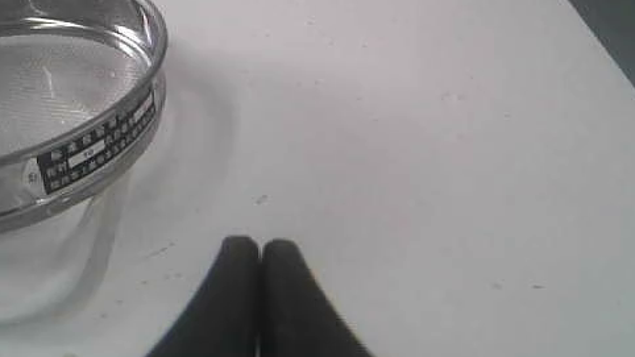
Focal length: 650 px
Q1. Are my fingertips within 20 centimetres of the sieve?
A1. nope

